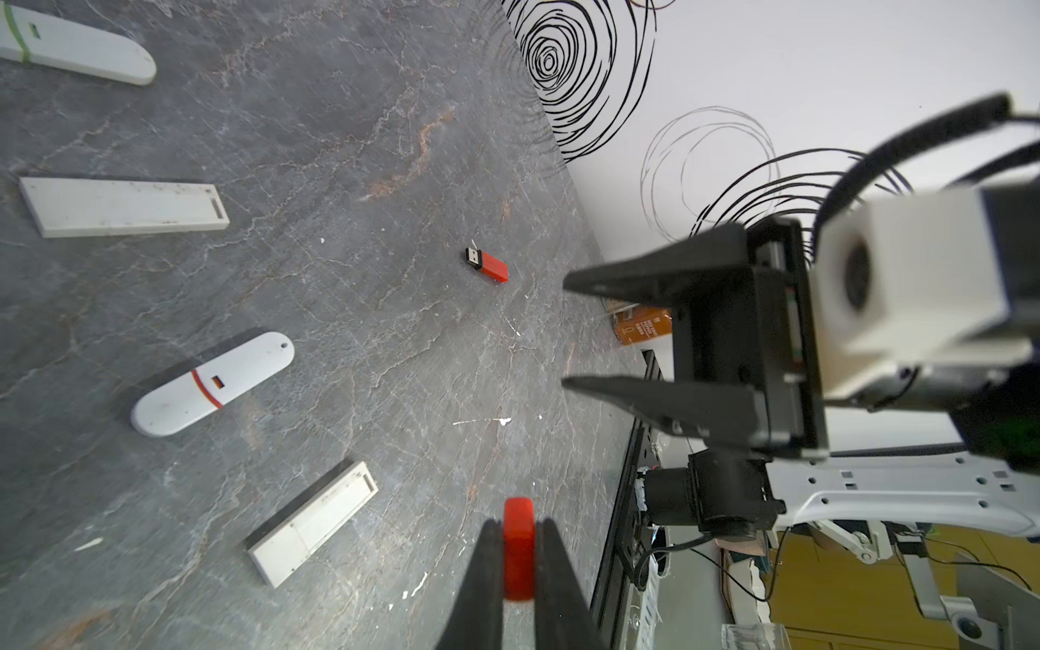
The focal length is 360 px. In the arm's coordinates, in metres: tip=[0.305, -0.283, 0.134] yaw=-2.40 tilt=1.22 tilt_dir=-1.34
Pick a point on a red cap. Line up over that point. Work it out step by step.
Red cap: pixel (519, 563)
Where the gripper would land: (297, 536)
Offset right in the image ≈ -0.005 m, ignoring height (the point only appears right of the landing spot because of the viewpoint)
Offset up in the image ≈ -0.006 m
Image right, in the arm's axes = (cos(yaw), sin(yaw)) = (cos(-2.40), sin(-2.40)) = (-0.737, -0.675)
Image up, in the arm's axes = (-sin(yaw), cos(yaw)) = (0.675, -0.737)
Move = offset right × image right + offset up × image up = -0.005 × (-0.737, -0.675) + (-0.006) × (0.675, -0.737) = (0.000, 0.008) m
Target = tip + move = (0.305, -0.283) + (0.000, 0.008) = (0.305, -0.275) m
Length of the move = √(0.000² + 0.008²) = 0.008 m
Already lined up (within 0.02 m)? 0.008 < 0.02, so yes
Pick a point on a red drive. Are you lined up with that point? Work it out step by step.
Red drive: pixel (487, 265)
Where the gripper would land: (297, 536)
Offset right in the image ≈ 0.108 m
Offset up in the image ≈ 0.201 m
Image right, in the arm's axes = (cos(yaw), sin(yaw)) = (cos(-2.40), sin(-2.40)) = (-0.737, -0.675)
Image up, in the arm's axes = (-sin(yaw), cos(yaw)) = (0.675, -0.737)
Move = offset right × image right + offset up × image up = 0.108 × (-0.737, -0.675) + 0.201 × (0.675, -0.737) = (0.056, -0.221) m
Target = tip + move = (0.305, -0.283) + (0.056, -0.221) = (0.361, -0.504) m
Length of the move = √(0.056² + (-0.221)²) = 0.228 m
Lined up (within 0.02 m)? 0.228 ≥ 0.02, so no
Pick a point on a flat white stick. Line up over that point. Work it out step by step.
Flat white stick: pixel (123, 207)
Where the gripper would land: (297, 536)
Offset right in the image ≈ -0.095 m
Offset up in the image ≈ 0.105 m
Image right, in the arm's axes = (cos(yaw), sin(yaw)) = (cos(-2.40), sin(-2.40)) = (-0.737, -0.675)
Image up, in the arm's axes = (-sin(yaw), cos(yaw)) = (0.675, -0.737)
Move = offset right × image right + offset up × image up = -0.095 × (-0.737, -0.675) + 0.105 × (0.675, -0.737) = (0.141, -0.013) m
Target = tip + move = (0.305, -0.283) + (0.141, -0.013) = (0.446, -0.296) m
Length of the move = √(0.141² + (-0.013)²) = 0.142 m
Already lined up (within 0.02 m)? 0.142 ≥ 0.02, so no
